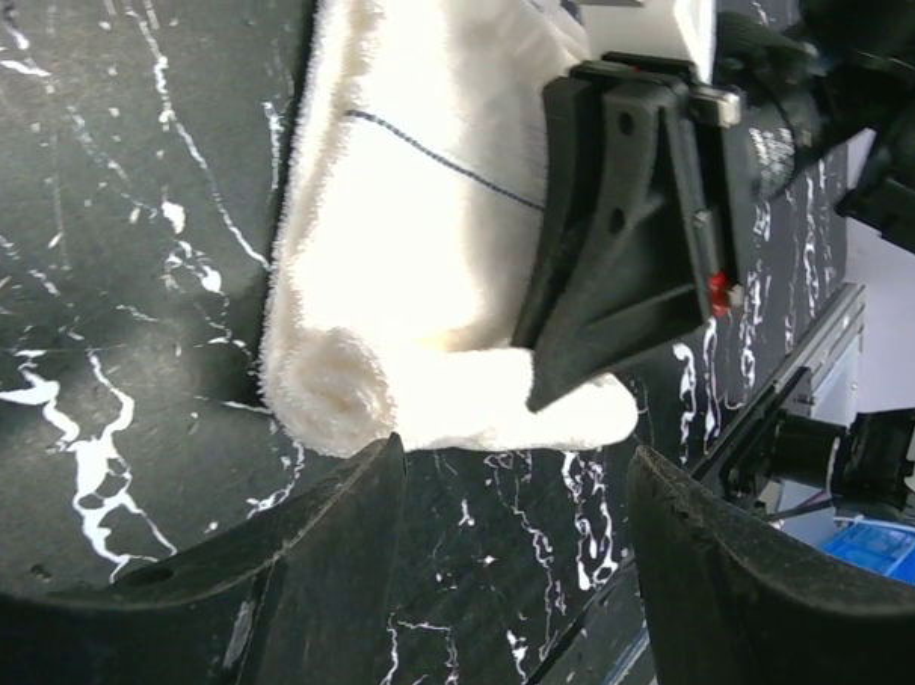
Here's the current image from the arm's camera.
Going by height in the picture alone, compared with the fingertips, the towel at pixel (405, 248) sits higher.
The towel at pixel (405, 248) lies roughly 12.3 cm from the fingertips.
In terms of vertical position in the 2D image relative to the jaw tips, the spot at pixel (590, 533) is further down.
